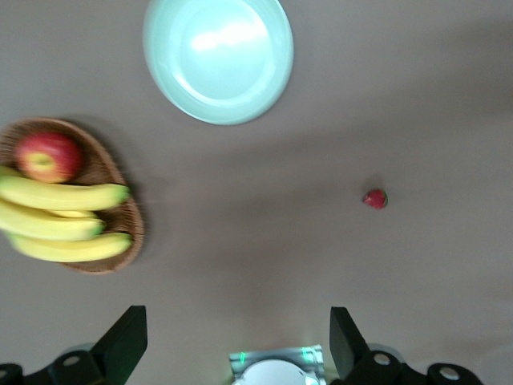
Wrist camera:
Q: How far forward must the end effector still travel before its fingertips come level with the basket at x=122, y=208 in metres? Return JSON.
A: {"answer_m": 0.355}
Q: How far off are the gripper fingertips from the plate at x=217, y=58 in metres? Return JSON.
A: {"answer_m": 0.383}
Q: What is the lateral distance, with direction, from the gripper tips to the basket in metres? Return JSON. Use signs: + is right.
A: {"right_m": -0.219}
